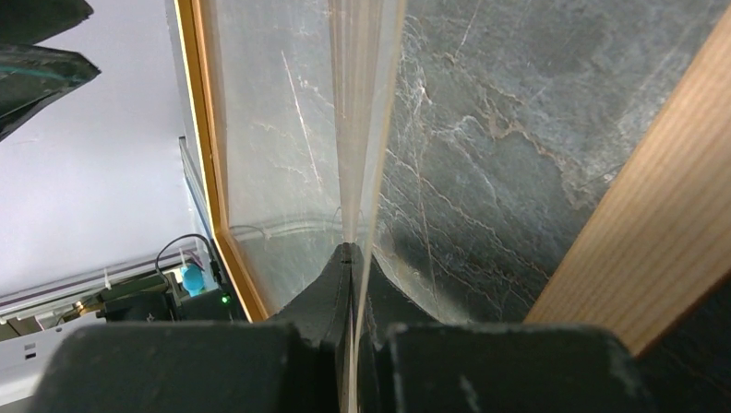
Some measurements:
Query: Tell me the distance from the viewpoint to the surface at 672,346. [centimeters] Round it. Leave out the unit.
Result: 7
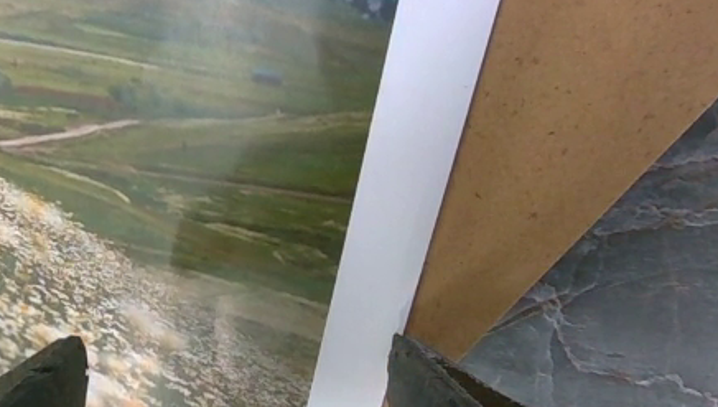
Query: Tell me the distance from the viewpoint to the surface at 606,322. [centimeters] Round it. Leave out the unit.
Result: 15
